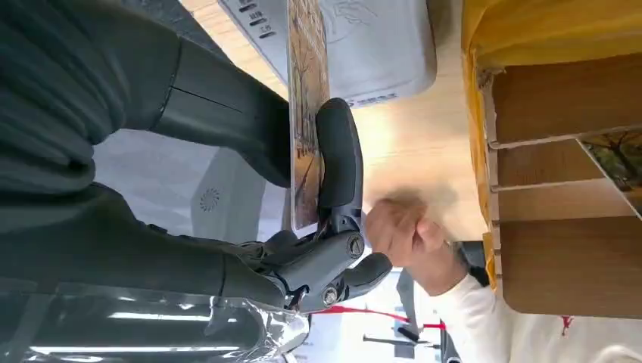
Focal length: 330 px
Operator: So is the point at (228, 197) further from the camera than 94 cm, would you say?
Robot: Yes.
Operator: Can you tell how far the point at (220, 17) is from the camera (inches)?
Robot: Around 7.4 in.
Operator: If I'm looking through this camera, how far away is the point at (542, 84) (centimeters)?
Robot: Around 14.0 cm.
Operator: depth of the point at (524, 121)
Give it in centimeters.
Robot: Around 13.8 cm.
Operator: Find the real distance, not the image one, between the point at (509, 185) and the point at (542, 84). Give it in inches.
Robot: Around 1.8 in.
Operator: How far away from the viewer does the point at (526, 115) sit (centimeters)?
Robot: Around 13.8 cm.
